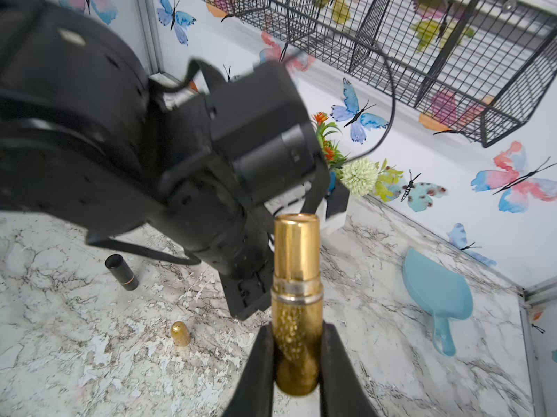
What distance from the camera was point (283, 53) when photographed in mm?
537

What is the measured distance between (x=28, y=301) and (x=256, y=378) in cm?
43.1

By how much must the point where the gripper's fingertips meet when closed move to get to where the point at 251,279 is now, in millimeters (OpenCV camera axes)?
(-28, 6, 104)

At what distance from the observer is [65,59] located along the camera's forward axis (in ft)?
0.293

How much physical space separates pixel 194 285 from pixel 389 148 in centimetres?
48.5

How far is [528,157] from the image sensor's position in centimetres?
40.0

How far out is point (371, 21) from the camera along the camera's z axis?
15.78 inches

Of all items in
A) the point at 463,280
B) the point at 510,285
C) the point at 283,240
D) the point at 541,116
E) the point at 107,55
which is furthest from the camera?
the point at 510,285

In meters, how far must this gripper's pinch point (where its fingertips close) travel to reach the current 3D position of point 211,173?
0.089

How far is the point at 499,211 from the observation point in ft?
1.556

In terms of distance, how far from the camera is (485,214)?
1.614 feet

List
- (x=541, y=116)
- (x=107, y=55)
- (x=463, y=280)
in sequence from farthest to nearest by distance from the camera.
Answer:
(x=463, y=280) → (x=541, y=116) → (x=107, y=55)

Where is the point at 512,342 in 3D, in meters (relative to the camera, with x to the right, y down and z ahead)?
(0.458, 0.245, 0.431)

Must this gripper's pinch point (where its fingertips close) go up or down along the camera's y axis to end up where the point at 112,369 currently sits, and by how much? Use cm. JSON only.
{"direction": "down", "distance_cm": 14.1}

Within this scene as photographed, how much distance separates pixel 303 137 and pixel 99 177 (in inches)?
3.70

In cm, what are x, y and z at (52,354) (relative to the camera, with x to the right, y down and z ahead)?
(-28.1, 17.0, 30.9)

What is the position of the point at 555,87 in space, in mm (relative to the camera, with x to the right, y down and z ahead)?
(432, -176, 337)

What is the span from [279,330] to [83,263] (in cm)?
42.2

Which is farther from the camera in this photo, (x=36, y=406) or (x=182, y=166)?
(x=36, y=406)

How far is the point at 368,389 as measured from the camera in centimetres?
34.5

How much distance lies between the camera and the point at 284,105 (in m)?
0.121

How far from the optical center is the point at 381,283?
45.2 cm

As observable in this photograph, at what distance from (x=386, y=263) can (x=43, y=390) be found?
545 millimetres

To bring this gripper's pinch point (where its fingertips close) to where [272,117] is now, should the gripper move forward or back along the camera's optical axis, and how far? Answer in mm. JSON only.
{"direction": "forward", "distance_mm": 28}

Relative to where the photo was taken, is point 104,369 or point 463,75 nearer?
point 104,369

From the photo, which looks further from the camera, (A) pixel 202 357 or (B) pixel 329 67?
(B) pixel 329 67

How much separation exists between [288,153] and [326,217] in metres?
0.106
